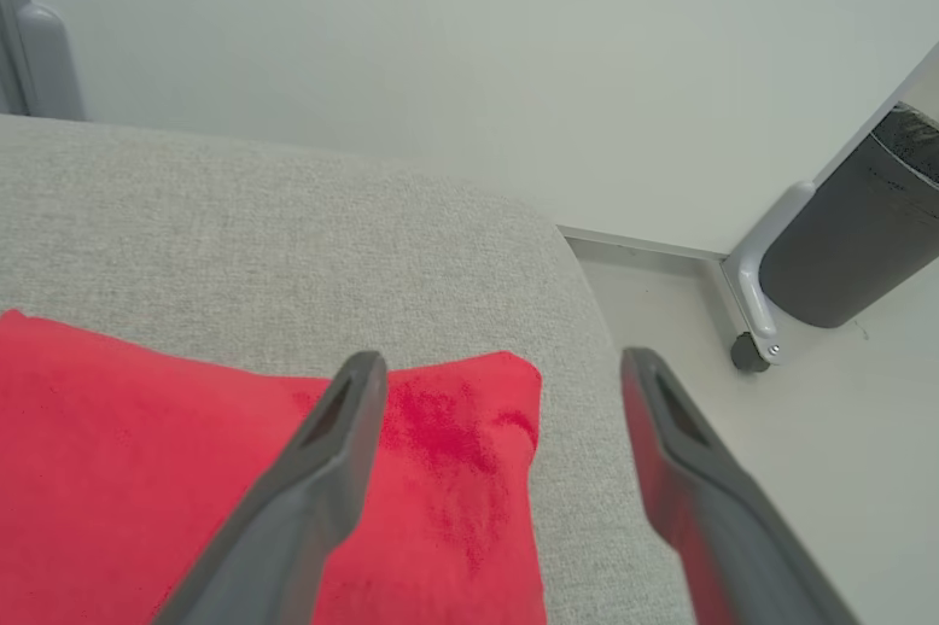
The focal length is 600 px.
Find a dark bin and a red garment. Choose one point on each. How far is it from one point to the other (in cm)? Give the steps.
Dark bin: at (911, 192), depth ~ 78.7 cm
Red garment: at (70, 449), depth ~ 17.5 cm
Difference across the image ~ 73.3 cm
Depth difference = 78.7 - 17.5 = 61.2 cm
Straight-line distance = sqrt(difference across the image**2 + depth difference**2) = sqrt(73.3**2 + 61.2**2) = 95.5 cm
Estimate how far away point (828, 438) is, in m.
0.866
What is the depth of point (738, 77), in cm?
73.7
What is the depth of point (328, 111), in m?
0.715
